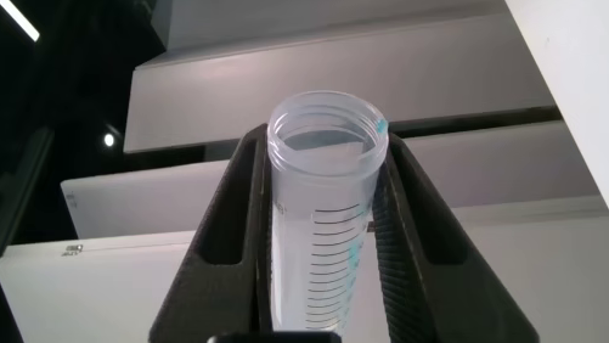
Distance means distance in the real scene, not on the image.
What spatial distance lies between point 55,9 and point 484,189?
309.6 cm

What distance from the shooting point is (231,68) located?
163.9 cm

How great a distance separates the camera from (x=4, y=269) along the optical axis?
3.092ft

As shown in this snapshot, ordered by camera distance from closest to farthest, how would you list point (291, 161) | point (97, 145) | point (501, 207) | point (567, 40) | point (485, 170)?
point (291, 161)
point (567, 40)
point (501, 207)
point (485, 170)
point (97, 145)

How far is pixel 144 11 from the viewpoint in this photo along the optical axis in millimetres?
3453

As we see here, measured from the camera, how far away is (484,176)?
1.03m

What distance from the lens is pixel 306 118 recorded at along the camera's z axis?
0.12m

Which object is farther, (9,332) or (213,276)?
(9,332)

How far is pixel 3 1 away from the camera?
93.09 inches

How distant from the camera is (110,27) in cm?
315.3

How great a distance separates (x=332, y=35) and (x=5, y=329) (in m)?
2.24

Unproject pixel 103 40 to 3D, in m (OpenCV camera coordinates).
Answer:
(-1.643, -1.070, 3.068)

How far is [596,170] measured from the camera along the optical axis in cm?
31.5

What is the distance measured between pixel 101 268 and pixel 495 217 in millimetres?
869

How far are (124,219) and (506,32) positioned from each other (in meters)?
1.53

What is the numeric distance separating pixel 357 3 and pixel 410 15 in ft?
0.96

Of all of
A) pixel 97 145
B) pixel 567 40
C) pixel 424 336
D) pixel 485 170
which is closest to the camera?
pixel 424 336

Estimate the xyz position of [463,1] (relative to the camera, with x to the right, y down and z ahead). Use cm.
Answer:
(77.3, -82.7, 192.0)

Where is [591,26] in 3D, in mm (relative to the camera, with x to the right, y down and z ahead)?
(211, -107, 296)

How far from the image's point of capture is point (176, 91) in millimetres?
1646

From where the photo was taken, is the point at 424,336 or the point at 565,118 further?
the point at 565,118

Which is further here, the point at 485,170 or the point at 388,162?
the point at 485,170

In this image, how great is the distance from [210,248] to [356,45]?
1610 millimetres
